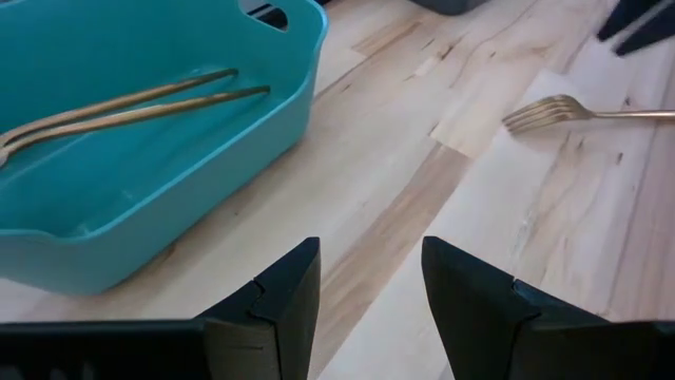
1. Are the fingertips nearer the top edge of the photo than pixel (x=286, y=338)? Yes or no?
yes
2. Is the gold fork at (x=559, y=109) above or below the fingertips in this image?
above
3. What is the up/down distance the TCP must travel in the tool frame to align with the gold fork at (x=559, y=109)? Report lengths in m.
up: 0.029m
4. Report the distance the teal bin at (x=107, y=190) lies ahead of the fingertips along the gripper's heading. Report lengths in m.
0.098m
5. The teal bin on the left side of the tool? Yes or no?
yes
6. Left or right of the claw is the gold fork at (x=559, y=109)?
right
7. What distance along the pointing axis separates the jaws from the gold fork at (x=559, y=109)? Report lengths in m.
0.157m
